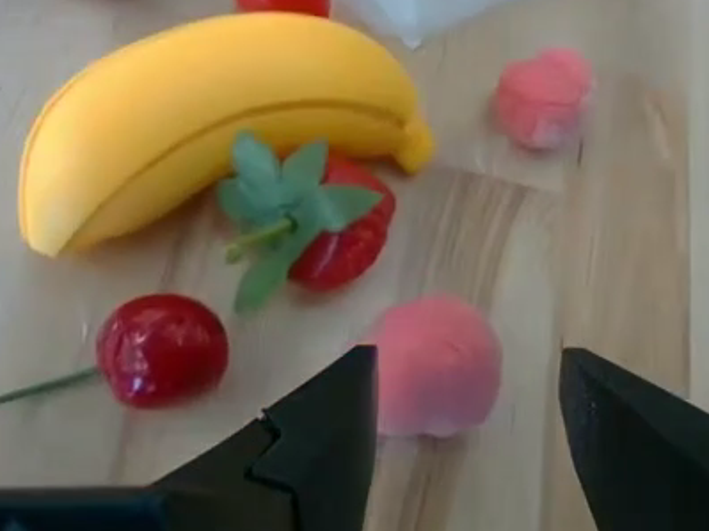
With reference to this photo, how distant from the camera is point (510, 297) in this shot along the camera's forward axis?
0.15m

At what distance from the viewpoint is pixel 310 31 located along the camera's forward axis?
0.439ft

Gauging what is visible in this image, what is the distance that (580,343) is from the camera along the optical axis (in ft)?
0.50

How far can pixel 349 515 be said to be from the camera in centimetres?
8.3

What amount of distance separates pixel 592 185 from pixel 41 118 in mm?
141

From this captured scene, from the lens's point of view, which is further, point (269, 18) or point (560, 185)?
point (560, 185)

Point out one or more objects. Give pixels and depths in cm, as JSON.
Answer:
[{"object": "stemmed cherry", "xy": [164, 348], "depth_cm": 12.0}, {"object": "pink ball", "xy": [436, 363], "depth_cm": 13.2}, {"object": "yellow banana", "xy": [201, 96], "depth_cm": 12.5}, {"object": "strawberry", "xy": [326, 228], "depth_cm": 12.2}]

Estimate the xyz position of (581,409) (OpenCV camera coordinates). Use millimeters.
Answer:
(38, 24, 91)

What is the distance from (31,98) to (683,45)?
0.20 meters

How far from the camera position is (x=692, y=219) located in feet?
0.55

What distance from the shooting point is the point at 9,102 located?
0.15m

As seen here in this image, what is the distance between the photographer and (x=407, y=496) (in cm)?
13.5

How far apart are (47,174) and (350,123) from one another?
6.5 cm

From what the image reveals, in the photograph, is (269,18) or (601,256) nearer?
(269,18)

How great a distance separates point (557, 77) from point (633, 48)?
0.06m

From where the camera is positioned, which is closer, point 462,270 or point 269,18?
point 269,18

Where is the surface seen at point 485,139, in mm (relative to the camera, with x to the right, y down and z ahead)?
(39, -37, 165)

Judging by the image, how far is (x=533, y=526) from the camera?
0.14 m
